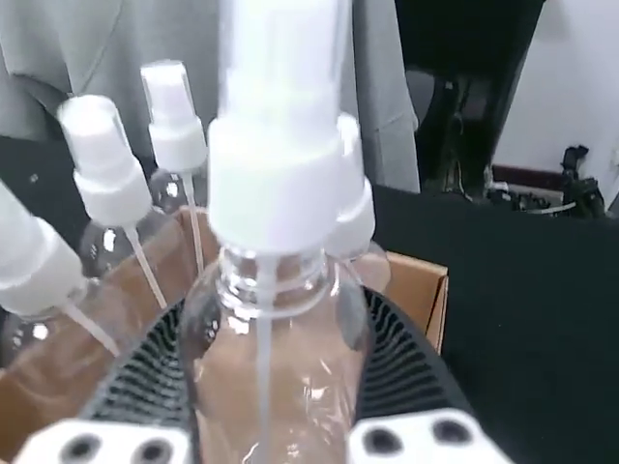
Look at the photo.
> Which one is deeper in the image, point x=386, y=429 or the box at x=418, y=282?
The box at x=418, y=282
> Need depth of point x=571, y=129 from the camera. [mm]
About 1180 millimetres
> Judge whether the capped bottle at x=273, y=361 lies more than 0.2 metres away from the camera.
No
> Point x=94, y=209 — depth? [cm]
About 16.3 centimetres
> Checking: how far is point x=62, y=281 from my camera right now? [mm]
About 127 millimetres
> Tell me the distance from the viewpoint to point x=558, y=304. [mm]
About 254 millimetres
